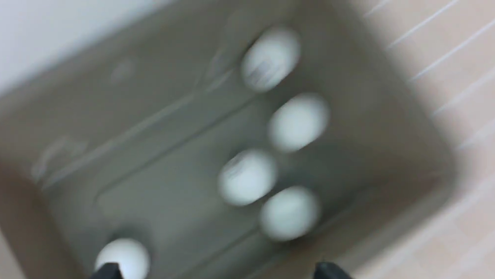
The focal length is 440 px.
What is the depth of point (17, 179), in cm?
34.9
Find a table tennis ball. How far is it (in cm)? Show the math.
Position in the image: (272, 56)
Opposite edges: (245, 84), (296, 33)
Apparent size = √((296 - 245)² + (84 - 33)²) = 72 px
True size ≈ 6.2 cm
Depth = focal length × true size / apparent size = 440 × 6.2 / 72 = 37.9 cm
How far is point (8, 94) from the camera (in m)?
0.306
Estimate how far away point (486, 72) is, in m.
0.441
